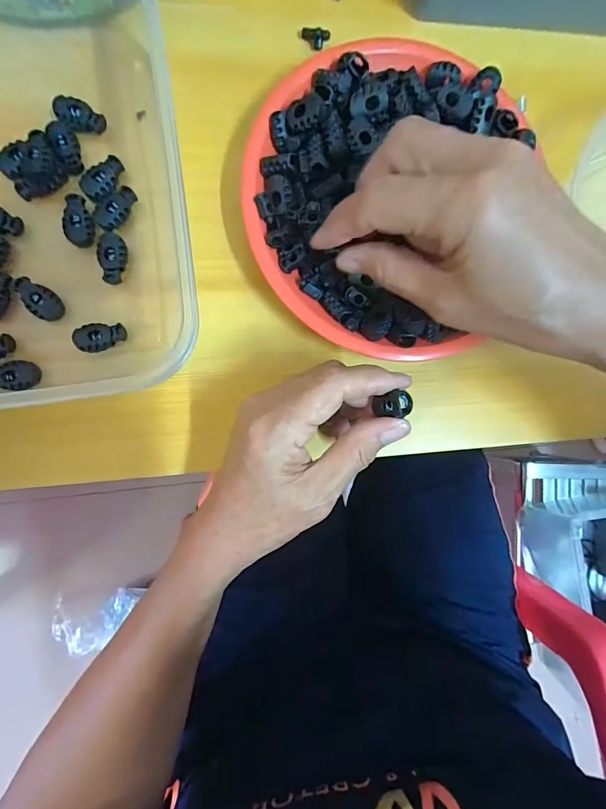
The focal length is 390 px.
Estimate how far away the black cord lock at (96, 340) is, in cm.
23.9
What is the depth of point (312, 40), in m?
0.258
